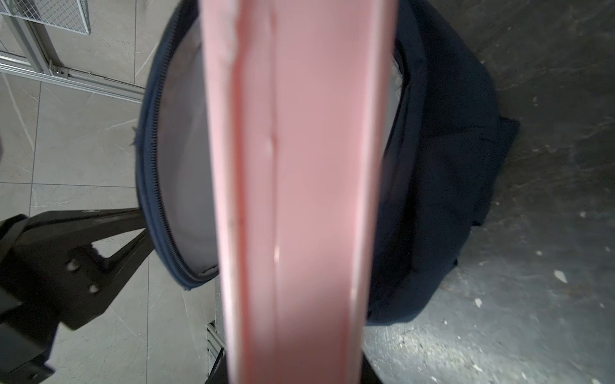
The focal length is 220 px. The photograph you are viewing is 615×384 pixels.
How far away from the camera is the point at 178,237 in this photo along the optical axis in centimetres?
16.3

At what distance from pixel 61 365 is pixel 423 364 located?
2.704ft

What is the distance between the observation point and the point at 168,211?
154mm

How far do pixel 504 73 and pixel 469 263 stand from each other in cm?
13.8

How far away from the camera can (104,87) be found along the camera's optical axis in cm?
64.4

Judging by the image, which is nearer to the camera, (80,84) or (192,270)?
(192,270)

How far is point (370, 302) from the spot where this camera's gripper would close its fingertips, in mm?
114

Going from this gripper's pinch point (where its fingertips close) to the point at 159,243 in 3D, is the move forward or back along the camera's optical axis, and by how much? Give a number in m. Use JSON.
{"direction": "forward", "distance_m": 0.057}

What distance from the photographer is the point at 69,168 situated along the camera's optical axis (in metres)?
0.607

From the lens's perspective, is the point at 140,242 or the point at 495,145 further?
the point at 140,242

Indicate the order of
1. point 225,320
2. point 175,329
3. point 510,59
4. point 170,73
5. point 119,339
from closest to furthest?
1. point 225,320
2. point 170,73
3. point 510,59
4. point 119,339
5. point 175,329

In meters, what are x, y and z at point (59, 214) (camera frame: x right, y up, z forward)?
(-0.172, -0.015, 0.157)

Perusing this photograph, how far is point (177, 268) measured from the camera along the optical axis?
162 millimetres

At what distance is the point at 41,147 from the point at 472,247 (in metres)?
0.931

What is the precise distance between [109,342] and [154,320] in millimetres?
108

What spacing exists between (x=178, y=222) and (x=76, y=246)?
2.67 inches

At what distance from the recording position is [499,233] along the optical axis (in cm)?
16.0

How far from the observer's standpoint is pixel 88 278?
0.151m

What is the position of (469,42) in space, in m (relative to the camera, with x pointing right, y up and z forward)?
(0.143, 0.115, 0.177)

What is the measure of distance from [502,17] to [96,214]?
1.111 ft

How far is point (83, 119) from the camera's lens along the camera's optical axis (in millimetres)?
631

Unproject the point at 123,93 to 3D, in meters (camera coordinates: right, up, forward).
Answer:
(-0.536, 0.289, 0.674)

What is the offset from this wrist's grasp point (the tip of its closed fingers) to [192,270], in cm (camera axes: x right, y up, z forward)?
(-8.3, -1.0, 8.3)

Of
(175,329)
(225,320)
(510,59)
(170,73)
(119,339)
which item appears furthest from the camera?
(175,329)

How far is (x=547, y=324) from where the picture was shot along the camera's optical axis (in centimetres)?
14.1

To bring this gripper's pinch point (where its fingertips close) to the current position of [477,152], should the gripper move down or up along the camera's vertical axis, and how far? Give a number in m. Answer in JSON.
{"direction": "up", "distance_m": 0.075}

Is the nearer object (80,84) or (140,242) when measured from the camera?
(140,242)
